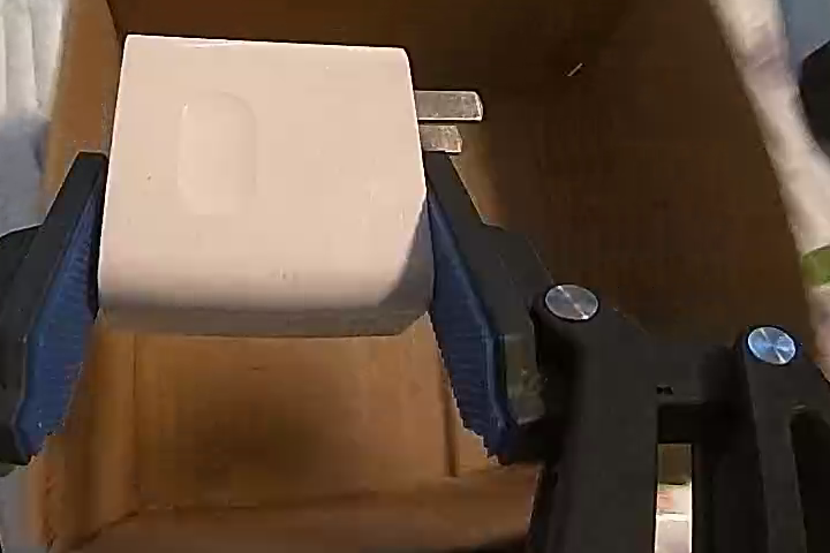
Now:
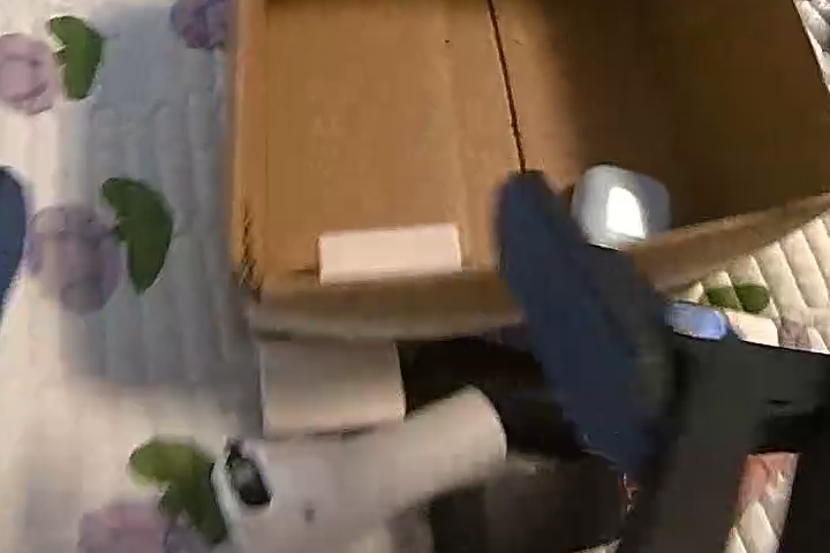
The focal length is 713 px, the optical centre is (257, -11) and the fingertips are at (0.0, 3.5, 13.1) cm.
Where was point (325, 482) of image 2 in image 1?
out of view
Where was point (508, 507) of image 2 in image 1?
out of view
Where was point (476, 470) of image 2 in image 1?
out of view
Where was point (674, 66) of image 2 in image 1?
[622, 197]
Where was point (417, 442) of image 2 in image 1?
out of view
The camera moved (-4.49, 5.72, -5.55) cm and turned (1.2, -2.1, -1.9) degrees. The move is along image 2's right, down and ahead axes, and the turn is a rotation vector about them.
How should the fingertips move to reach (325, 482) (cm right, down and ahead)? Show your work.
Same point in image 1: out of view, so can't triangulate
Depth by eye ≈ 18.2 cm
Right of the camera ≈ 2.1 cm
Down from the camera ≈ 15.4 cm
From the fingertips = (right, down, depth) − fingertips = (2.1, 15.4, 18.2) − (0.0, 3.5, 13.1) = (2.1, 11.9, 5.1) cm
Between the fingers? no
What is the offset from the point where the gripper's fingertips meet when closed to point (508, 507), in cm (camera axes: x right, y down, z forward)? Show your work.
Same point in image 1: out of view, so can't triangulate
Depth by eye ≈ 17.4 cm
Right of the camera ≈ 8.1 cm
Down from the camera ≈ 16.8 cm
From the fingertips = (right, down, depth) − fingertips = (8.1, 16.8, 17.4) − (0.0, 3.5, 13.1) = (8.1, 13.3, 4.3) cm
Between the fingers? no
